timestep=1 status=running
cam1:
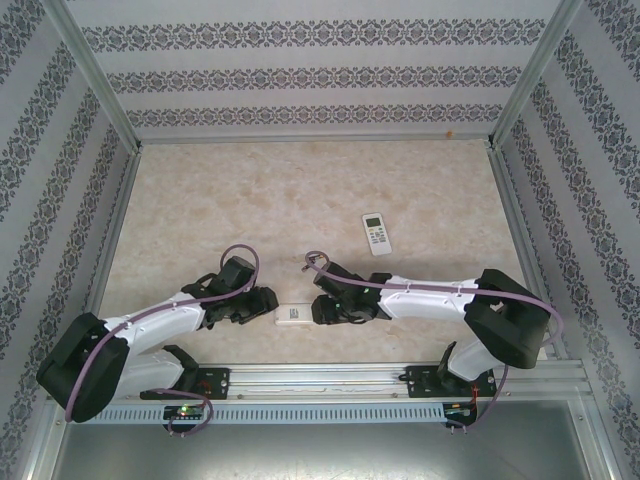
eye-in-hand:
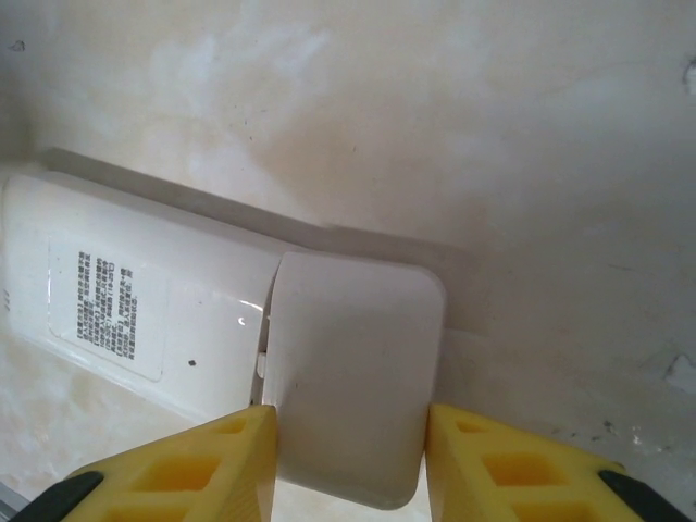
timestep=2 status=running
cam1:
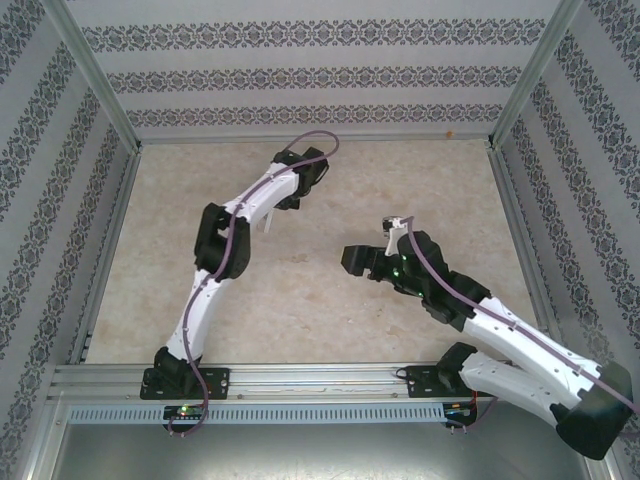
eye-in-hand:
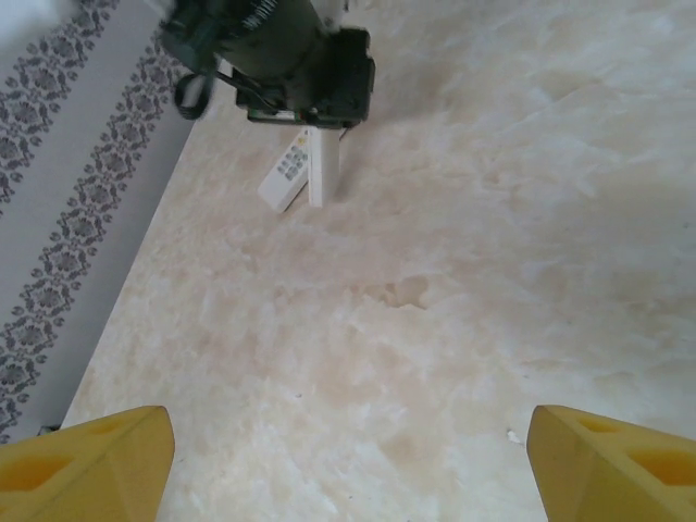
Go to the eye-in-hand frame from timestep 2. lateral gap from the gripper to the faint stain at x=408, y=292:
4.8 cm to the right
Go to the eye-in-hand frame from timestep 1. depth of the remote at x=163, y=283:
10.4 cm
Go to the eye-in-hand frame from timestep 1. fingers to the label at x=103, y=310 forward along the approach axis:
2.9 cm
